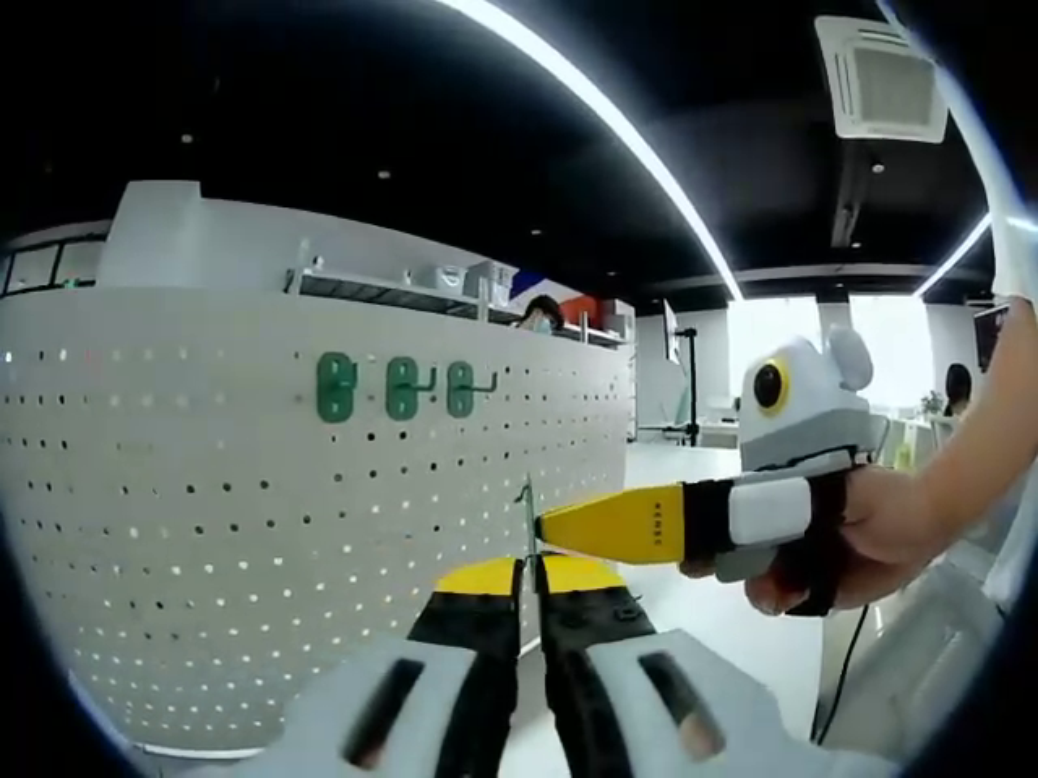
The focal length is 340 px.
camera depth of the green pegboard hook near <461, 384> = 271 millimeters
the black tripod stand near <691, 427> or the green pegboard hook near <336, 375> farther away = The black tripod stand
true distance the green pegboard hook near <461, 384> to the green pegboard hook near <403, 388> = 53 millimeters
